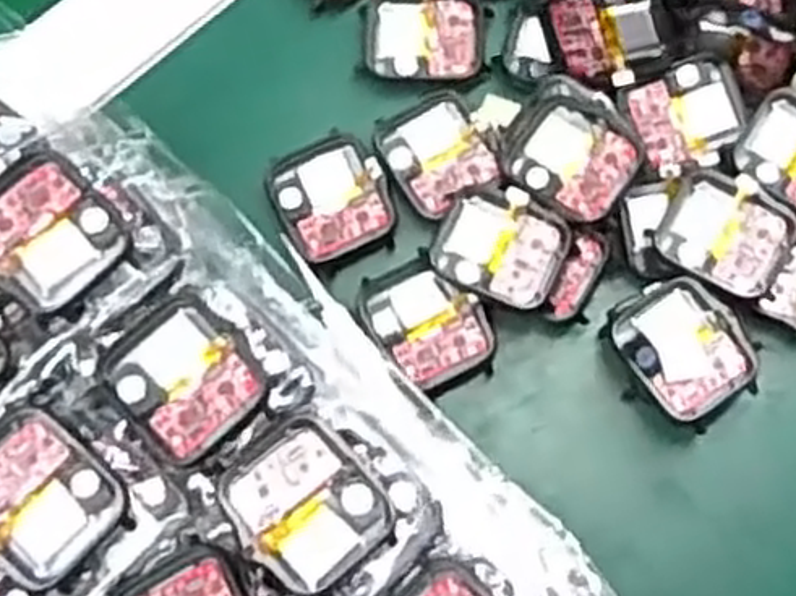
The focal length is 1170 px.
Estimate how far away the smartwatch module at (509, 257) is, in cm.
39.3
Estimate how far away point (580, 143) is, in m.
0.399
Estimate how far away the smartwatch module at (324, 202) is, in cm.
41.1
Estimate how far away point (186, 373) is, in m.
0.325
